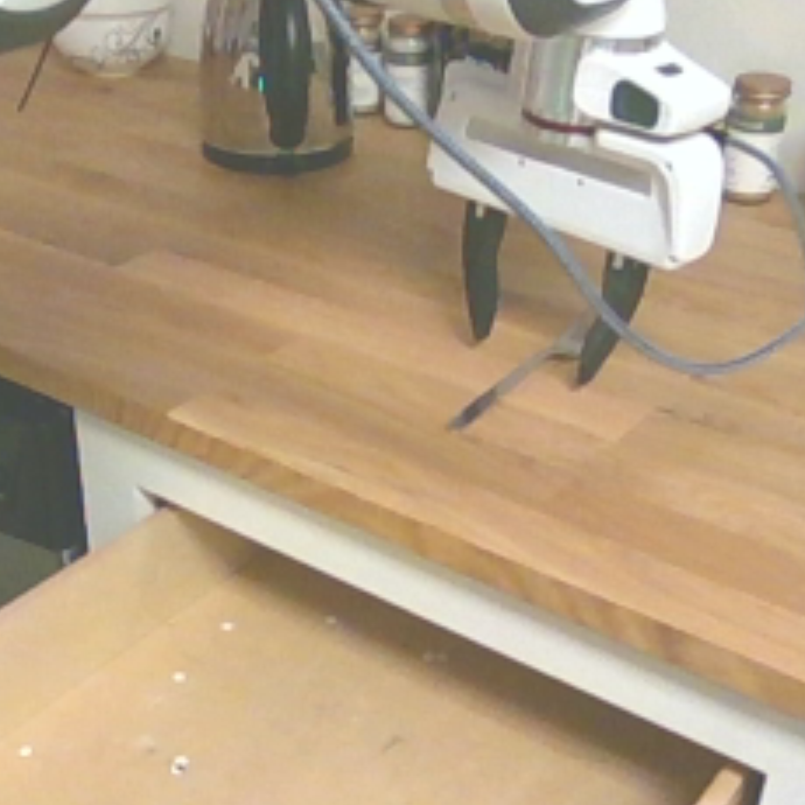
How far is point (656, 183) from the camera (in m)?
0.786
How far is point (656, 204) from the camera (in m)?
0.790
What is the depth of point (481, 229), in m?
0.901
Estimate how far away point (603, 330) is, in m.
0.855
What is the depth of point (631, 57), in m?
0.774
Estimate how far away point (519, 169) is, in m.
0.854
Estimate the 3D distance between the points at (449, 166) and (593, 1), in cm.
20.2
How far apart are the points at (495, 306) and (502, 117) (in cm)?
13.3
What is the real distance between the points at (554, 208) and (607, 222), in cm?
3.8
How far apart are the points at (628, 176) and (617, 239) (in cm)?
3.8
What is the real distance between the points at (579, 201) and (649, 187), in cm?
4.8
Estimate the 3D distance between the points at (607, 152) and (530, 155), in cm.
5.8
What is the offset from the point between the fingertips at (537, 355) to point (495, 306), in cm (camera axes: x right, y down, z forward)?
-2.6, -3.5, 1.4
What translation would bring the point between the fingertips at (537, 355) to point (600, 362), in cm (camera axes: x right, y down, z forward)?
3.2, 0.8, -4.0
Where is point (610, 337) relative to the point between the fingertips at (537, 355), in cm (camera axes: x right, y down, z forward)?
3.6, -0.6, -5.0
